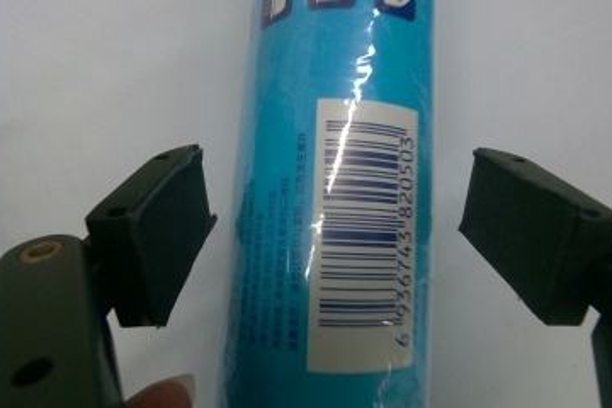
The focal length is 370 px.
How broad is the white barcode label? Measured across, the white barcode label comes to 0.9 inches.
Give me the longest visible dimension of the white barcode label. End to end, the white barcode label spans about 2.3 inches.
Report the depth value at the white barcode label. The range from the camera to the white barcode label is 3.1 inches.
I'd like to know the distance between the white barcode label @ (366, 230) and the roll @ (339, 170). The segment joining the white barcode label and the roll has a length of 0.6 inches.
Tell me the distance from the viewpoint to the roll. Along the camera's viewing axis, the roll is 3.2 inches out.
